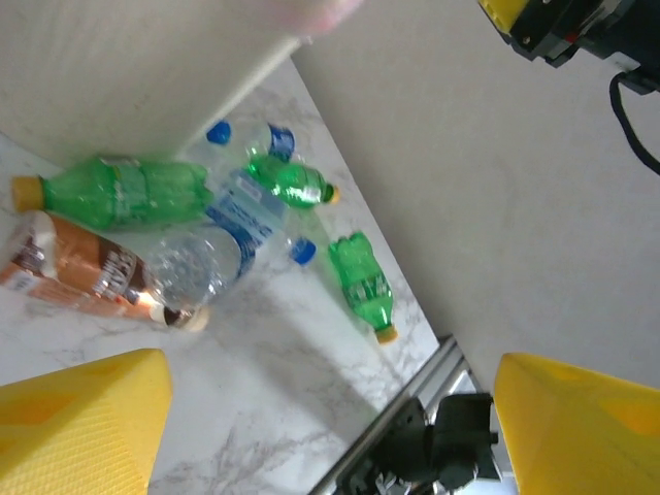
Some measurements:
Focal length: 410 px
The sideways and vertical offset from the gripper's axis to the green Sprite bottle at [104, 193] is 19cm to the left and 5cm down.
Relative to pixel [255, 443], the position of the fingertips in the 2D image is higher.
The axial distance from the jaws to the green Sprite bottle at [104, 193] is 24cm.
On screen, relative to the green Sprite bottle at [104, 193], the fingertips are lower.
